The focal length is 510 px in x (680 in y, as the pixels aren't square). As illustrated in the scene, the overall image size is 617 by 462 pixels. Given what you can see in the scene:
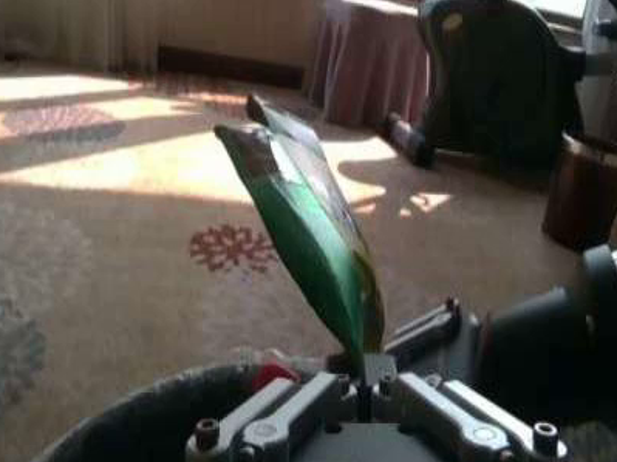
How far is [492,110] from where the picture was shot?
2.107m

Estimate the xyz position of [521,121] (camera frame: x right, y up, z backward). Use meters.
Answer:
(0.936, 0.362, -2.139)

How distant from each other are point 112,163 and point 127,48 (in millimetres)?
1098

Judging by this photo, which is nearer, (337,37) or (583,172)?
(583,172)

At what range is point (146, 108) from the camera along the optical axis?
1951mm

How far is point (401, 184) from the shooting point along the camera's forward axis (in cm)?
175.0

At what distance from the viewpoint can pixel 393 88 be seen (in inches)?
91.14

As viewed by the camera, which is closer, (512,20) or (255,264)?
(255,264)

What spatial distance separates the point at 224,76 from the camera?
8.661 feet

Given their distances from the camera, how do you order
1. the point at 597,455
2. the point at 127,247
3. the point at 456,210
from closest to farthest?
the point at 597,455
the point at 127,247
the point at 456,210

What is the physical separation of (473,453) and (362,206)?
140.9 cm

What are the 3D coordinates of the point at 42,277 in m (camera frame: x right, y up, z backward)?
(-0.507, -0.065, -0.985)

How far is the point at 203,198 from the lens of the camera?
4.578 feet

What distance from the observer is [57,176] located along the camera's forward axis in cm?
135.2

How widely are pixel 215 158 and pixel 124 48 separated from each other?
107.8 centimetres

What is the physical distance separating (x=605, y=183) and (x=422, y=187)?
576 mm

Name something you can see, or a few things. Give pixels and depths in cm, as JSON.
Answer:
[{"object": "packet", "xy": [311, 226], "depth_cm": 21.3}]

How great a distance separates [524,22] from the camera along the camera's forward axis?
2.031 meters
